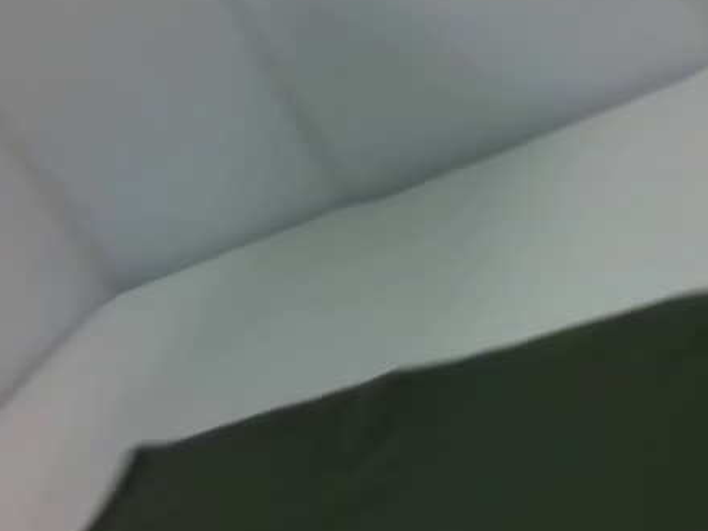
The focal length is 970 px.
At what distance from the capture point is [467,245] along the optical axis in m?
0.77

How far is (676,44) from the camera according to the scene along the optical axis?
2.750 ft

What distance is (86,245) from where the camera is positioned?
1199 millimetres

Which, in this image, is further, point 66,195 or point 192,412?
point 66,195

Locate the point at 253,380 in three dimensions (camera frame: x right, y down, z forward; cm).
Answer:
(-7.8, 8.9, 75.3)

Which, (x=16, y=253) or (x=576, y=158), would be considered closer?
(x=576, y=158)

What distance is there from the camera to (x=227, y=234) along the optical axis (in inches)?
43.80

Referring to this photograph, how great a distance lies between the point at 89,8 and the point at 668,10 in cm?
57.4

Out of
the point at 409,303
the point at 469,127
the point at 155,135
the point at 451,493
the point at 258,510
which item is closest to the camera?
the point at 451,493

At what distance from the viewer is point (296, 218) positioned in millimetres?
1064

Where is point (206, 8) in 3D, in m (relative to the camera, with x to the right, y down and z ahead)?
(-0.146, -0.255, 0.968)

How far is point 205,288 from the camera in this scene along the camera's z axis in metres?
1.05

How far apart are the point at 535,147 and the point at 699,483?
1.737ft

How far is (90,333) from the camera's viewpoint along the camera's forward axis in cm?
112.4

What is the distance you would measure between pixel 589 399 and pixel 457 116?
1.582ft

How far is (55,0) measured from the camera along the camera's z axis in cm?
102.7

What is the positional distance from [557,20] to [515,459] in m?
0.49
